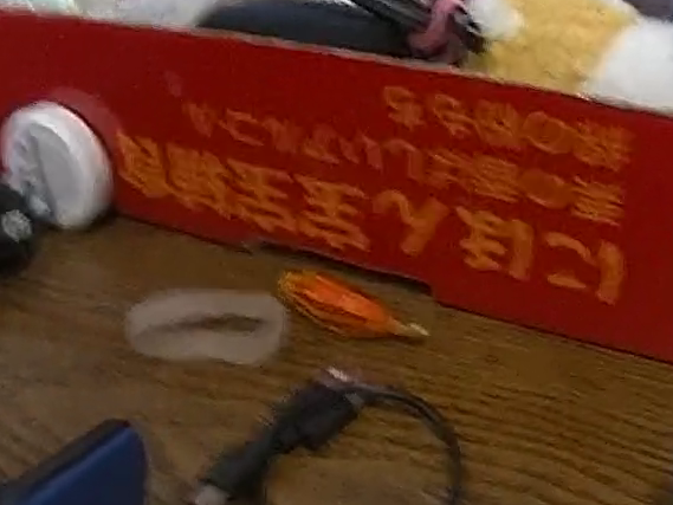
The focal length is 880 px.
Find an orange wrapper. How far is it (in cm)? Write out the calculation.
Pixel: (353, 302)
Edges: (281, 276), (404, 341)
Size in the image = √((404 - 281)² + (341 - 276)²) = 139 px
True size ≈ 3.7 cm
Distance from the camera = focal length × true size / size in the image = 880 × 3.7 / 139 = 23.4 cm
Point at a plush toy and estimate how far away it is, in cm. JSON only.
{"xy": [560, 32], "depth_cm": 25.8}
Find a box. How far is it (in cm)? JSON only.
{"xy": [418, 186], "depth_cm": 22.1}
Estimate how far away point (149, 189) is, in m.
0.263
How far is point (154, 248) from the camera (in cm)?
26.1
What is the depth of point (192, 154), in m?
0.247
